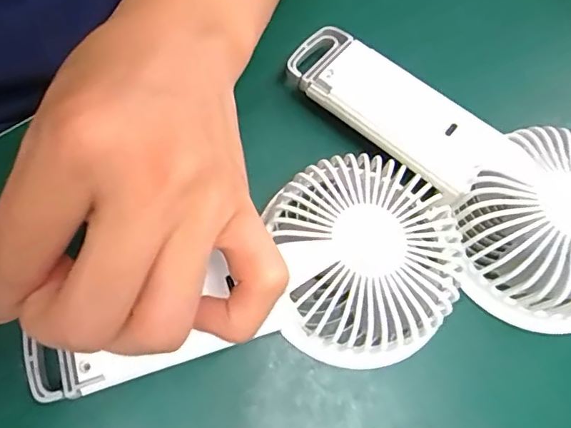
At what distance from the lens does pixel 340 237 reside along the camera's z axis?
0.664 ft

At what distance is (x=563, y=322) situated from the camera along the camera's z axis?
0.236 meters

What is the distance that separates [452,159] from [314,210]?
7.1cm

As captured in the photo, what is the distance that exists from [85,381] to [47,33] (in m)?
0.226

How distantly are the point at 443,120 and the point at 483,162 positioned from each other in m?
0.026

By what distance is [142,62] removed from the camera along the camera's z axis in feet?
0.500

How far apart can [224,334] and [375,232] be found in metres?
0.076

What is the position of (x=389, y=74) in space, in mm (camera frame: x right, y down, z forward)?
(50, -70, 245)

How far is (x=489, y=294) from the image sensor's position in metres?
0.238

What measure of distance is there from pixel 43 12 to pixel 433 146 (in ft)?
0.824

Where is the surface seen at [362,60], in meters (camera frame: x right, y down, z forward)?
(0.037, -0.078, 0.247)

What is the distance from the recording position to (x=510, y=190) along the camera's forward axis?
0.728ft

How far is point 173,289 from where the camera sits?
0.487 ft

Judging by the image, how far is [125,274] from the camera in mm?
138

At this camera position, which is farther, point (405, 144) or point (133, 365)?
point (405, 144)

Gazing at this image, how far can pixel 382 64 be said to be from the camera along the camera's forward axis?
24.8 cm

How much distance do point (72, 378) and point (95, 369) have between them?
10mm

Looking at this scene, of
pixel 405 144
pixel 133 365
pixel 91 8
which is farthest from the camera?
pixel 91 8

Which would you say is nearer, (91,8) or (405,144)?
(405,144)

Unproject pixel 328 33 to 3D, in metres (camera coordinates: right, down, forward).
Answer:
(0.022, -0.097, 0.258)

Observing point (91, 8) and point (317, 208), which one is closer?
point (317, 208)

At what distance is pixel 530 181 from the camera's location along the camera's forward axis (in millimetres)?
221

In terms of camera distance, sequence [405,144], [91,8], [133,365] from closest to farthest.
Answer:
[133,365], [405,144], [91,8]
